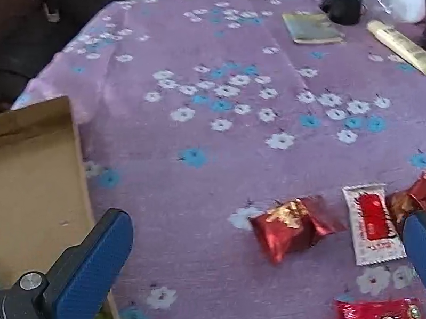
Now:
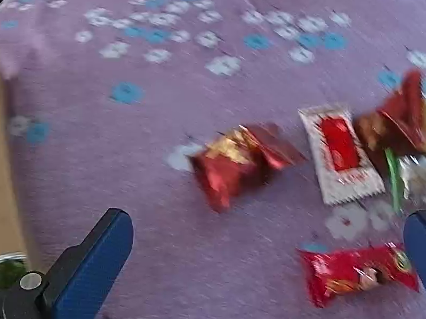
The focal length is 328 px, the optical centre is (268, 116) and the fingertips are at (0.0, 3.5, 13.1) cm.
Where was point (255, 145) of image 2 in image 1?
[305, 214]
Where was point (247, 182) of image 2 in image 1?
[297, 244]
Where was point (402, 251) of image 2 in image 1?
[414, 305]
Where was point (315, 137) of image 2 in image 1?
[354, 210]
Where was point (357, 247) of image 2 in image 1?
[380, 300]
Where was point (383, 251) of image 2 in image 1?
[400, 304]
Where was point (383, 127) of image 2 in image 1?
[409, 206]
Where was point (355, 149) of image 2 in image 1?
[386, 222]
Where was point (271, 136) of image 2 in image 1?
[318, 207]
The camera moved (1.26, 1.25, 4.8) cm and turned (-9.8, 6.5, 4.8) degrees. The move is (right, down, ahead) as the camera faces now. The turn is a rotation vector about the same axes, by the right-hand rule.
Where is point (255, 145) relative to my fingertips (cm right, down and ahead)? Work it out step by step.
In image 1: (305, 214)
Lens distortion: too large to triangulate
Depth: about 18.7 cm
Right of the camera = (x - centre x) * depth / focal length = (255 - 268) * 18.7 / 328 = -0.7 cm
Down from the camera = (y - centre y) * depth / focal length = (145 - 116) * 18.7 / 328 = 1.7 cm
From the fingertips = (right, down, depth) - fingertips = (-0.7, 1.7, 18.7) - (0.0, 3.5, 13.1) = (-0.7, -1.8, 5.6) cm
If I closed now, would that point be between the fingertips? no
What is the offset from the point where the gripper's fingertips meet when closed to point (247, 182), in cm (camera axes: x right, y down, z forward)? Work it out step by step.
In image 1: (297, 244)
Lens distortion: too large to triangulate
Depth: about 18.2 cm
Right of the camera = (x - centre x) * depth / focal length = (247 - 268) * 18.2 / 328 = -1.2 cm
Down from the camera = (y - centre y) * depth / focal length = (182 - 116) * 18.2 / 328 = 3.7 cm
From the fingertips = (right, down, depth) - fingertips = (-1.2, 3.7, 18.2) - (0.0, 3.5, 13.1) = (-1.2, 0.2, 5.1) cm
If I closed now, would that point be between the fingertips? no
